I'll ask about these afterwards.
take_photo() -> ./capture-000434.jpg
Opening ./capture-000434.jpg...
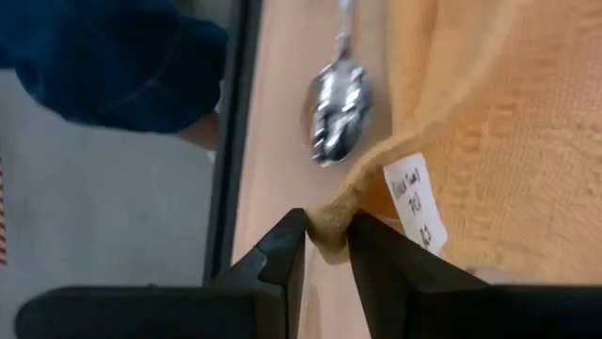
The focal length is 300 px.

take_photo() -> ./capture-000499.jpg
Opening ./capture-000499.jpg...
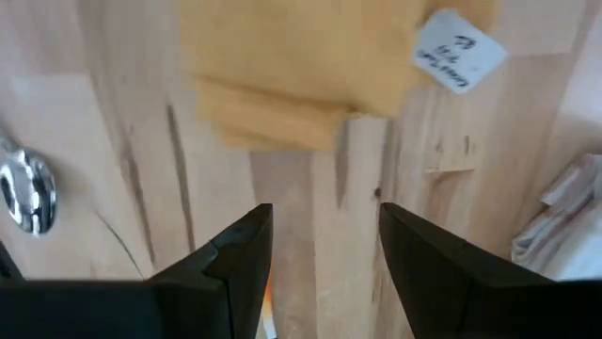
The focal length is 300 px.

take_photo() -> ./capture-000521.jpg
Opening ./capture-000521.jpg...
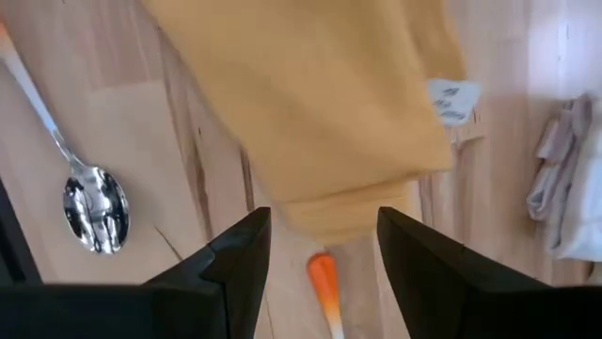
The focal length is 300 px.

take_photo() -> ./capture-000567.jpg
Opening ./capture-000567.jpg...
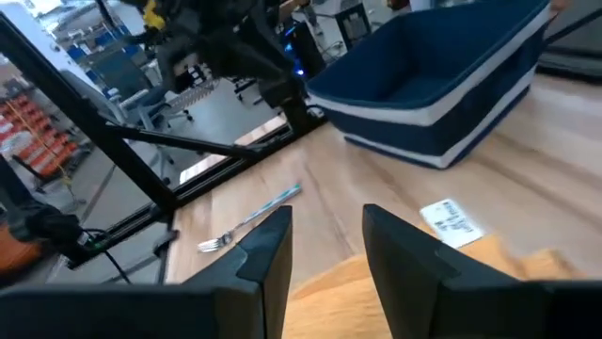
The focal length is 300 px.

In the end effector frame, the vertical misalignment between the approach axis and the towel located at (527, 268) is 13.2 cm down.
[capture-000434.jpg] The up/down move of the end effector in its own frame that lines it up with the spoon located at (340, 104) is 3.4 cm up.
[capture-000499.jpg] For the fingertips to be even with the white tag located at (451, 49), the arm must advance 10.5 cm.
